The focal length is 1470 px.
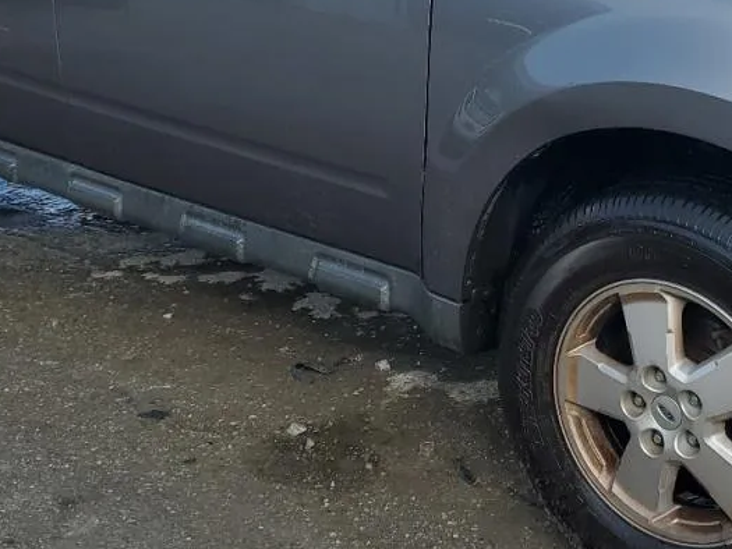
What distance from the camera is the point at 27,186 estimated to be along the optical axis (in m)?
4.19

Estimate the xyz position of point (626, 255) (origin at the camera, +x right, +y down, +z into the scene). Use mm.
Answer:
(481, -34, 2700)

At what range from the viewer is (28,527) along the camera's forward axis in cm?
331

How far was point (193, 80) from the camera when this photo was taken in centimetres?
345

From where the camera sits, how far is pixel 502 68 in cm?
280

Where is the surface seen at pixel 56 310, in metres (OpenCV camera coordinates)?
(-0.90, 0.10, 4.46)

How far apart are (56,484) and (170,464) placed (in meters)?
0.26

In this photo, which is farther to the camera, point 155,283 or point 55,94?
point 155,283

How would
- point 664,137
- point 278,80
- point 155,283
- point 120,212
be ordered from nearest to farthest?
1. point 664,137
2. point 278,80
3. point 120,212
4. point 155,283

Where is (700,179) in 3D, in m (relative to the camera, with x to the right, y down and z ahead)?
(0.61, -0.17, 2.66)

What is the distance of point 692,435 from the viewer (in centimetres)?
276

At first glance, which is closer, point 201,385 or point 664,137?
point 664,137

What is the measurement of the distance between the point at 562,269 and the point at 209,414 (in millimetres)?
1275

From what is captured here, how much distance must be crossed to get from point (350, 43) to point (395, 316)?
143 cm

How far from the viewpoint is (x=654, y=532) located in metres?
2.87

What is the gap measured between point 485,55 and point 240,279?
195 cm

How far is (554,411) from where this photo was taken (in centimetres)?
295

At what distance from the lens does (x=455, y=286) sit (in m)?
3.09

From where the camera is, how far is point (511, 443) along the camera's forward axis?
10.7 feet

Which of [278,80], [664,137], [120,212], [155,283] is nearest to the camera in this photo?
[664,137]

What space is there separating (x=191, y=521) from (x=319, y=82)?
987mm

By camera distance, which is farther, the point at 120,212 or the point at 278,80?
the point at 120,212

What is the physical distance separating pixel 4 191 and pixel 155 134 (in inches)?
84.3
